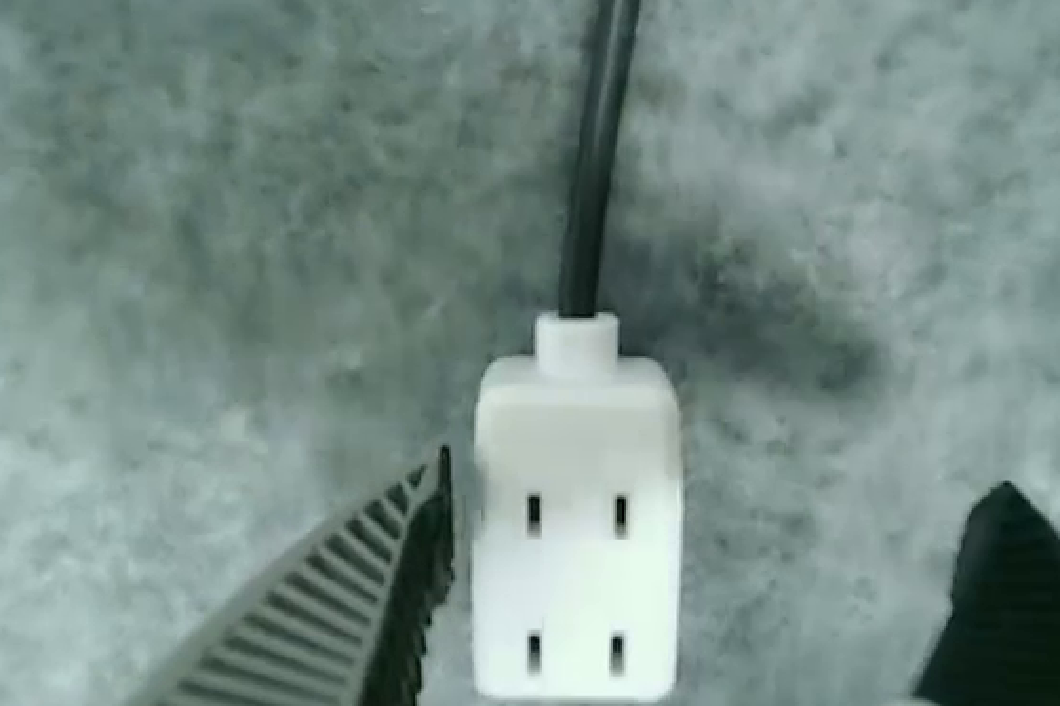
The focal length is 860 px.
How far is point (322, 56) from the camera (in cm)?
12.2
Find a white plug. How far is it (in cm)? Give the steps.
Position in the image: (577, 423)
Edge pixels: (577, 320), (577, 699)
Apparent size = 699 − 320 = 379 px
Real size ≈ 5.7 cm
Distance from the camera = focal length × real size / apparent size = 860 × 5.7 / 379 = 12.9 cm
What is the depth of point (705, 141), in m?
0.124
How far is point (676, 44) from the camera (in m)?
0.119
